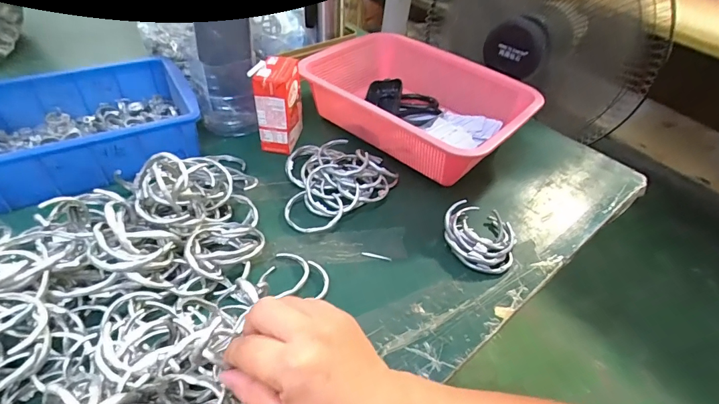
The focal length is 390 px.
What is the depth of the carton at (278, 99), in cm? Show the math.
Edge pixels: (271, 56), (284, 154)
Actual size: about 13.1 cm
Size in the image = sqrt((284 - 271)^2 + (154 - 56)^2) = 99 px
Depth = focal length * actual size / size in the image = 390 * 13.1 / 99 = 51.6 cm
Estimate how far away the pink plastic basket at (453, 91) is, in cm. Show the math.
Edge pixels: (305, 57), (494, 150)
Actual size: about 30.9 cm
Size in the image = sqrt((494 - 305)^2 + (150 - 57)^2) = 211 px
Depth = focal length * actual size / size in the image = 390 * 30.9 / 211 = 57.1 cm
